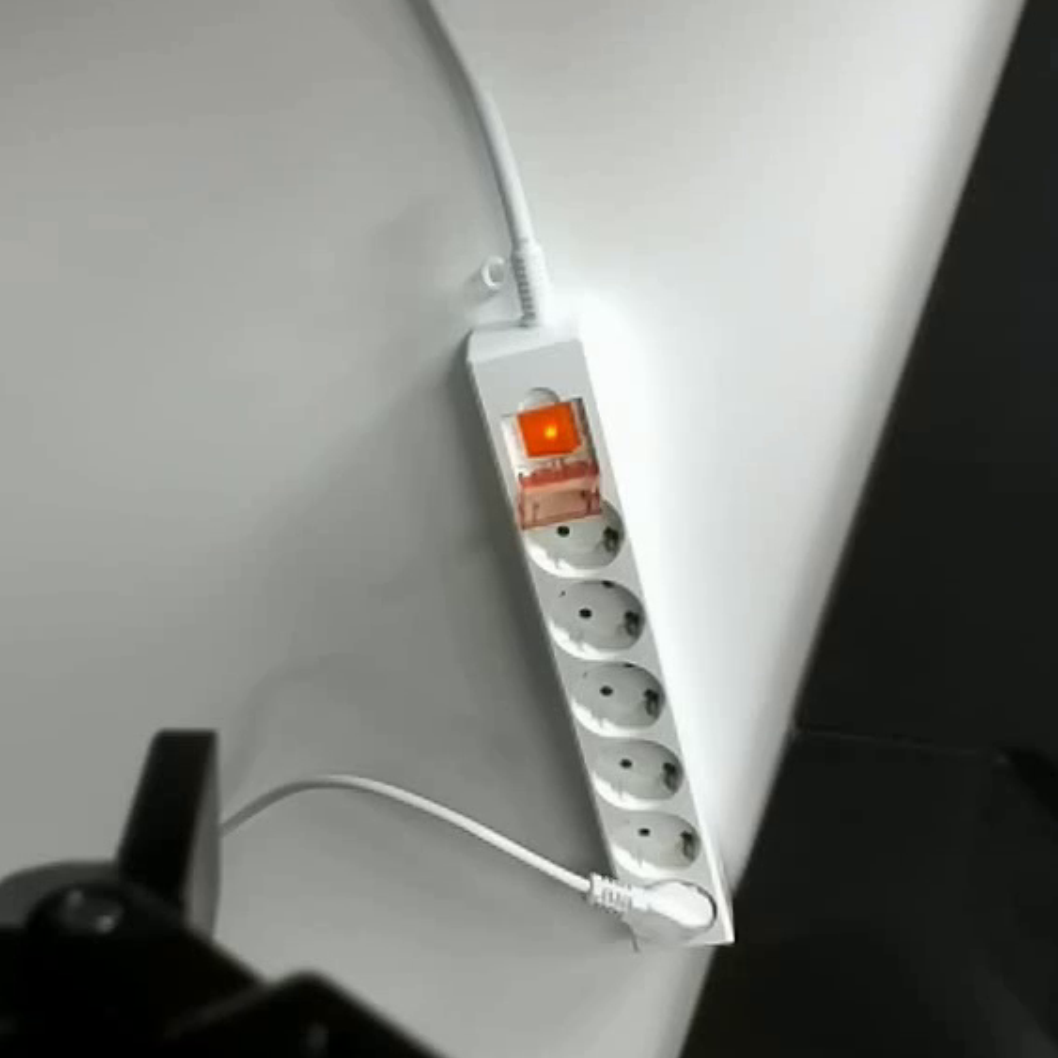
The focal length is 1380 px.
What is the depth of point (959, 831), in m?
0.669
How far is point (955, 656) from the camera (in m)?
0.619
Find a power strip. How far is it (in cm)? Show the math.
Location: (566, 512)
Edges: (550, 649), (651, 622)
Size in the image = sqrt((651 - 550)**2 + (649 - 622)**2) = 105 px
Real size ~ 4.5 cm
Depth = focal length * real size / size in the image = 1380 * 4.5 / 105 = 59.1 cm
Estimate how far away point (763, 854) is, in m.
0.695
